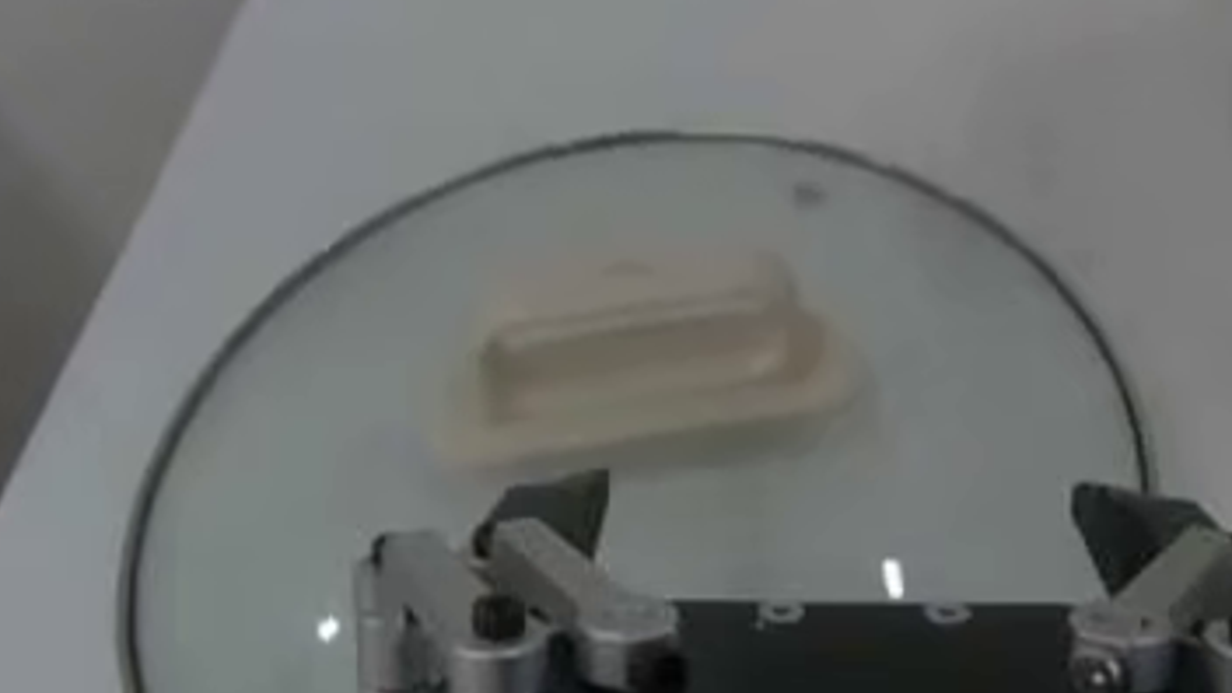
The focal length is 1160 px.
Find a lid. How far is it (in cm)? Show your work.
Position in the image: (890, 495)
Endpoints: (121, 635), (1054, 281)
Span in the image = √((1054 − 121)² + (635 − 281)²) = 998 px
True span ≈ 28.0 cm
Depth = focal length × true span ÷ span in the image = 1160 × 28.0 ÷ 998 = 32.5 cm
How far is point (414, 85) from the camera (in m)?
0.47
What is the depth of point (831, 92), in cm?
45.3
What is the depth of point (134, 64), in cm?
64.2
